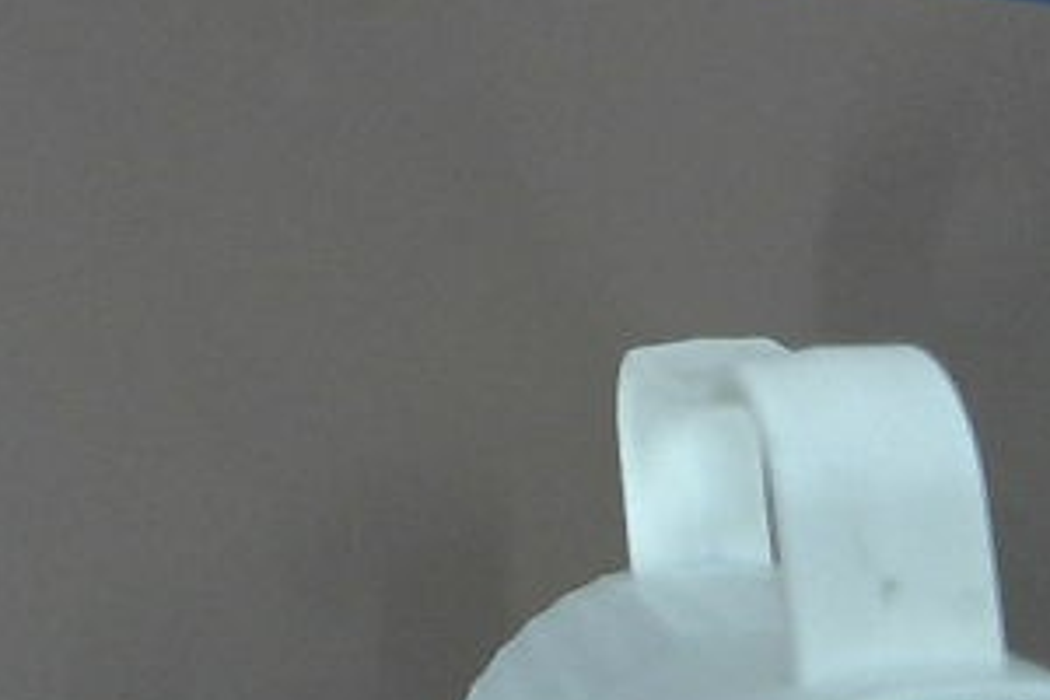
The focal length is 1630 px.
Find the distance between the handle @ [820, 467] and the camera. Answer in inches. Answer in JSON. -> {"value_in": 6.1}
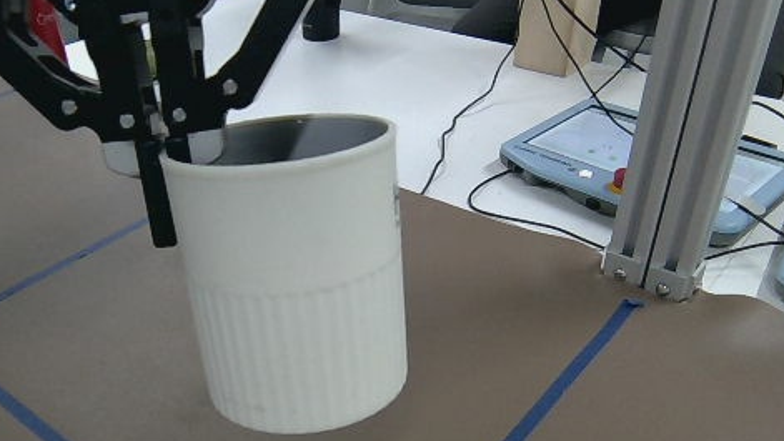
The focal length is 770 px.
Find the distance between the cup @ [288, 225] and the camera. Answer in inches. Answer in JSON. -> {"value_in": 11.1}
